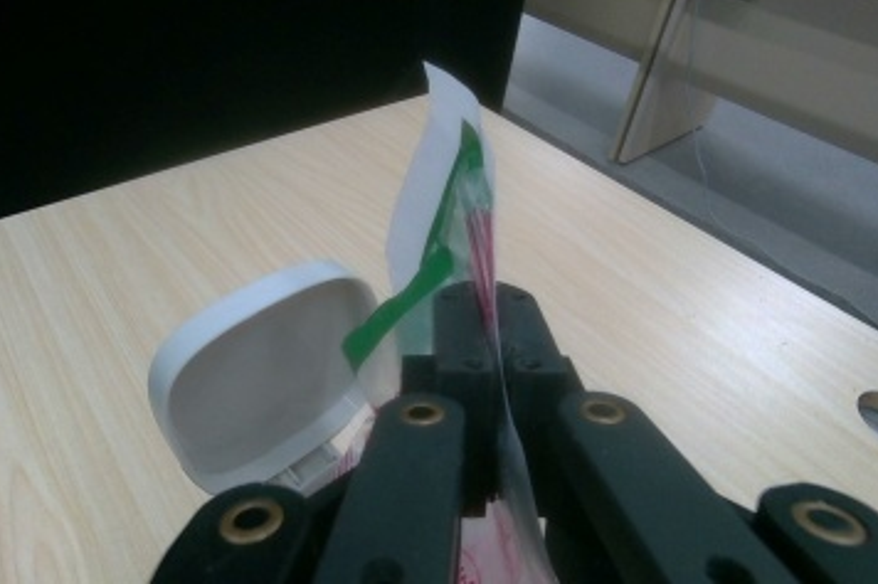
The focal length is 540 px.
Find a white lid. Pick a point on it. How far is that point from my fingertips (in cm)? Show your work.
Where the fingertips would meet: pixel (470, 319), depth ~ 11.2 cm
White lid: pixel (257, 395), depth ~ 16.5 cm
Ahead = object depth - fingertip depth = 16.5 - 11.2 = 5.3 cm
Right of the fingertips ~ -6.1 cm
Down from the fingertips ~ 2.7 cm
Distance = sqrt(ahead**2 + right**2 + down**2) = sqrt(5.3**2 + (-6.1)**2 + 2.7**2) = 8.5 cm
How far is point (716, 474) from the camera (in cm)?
31.9
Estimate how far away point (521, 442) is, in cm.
7.9
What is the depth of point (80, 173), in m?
0.691
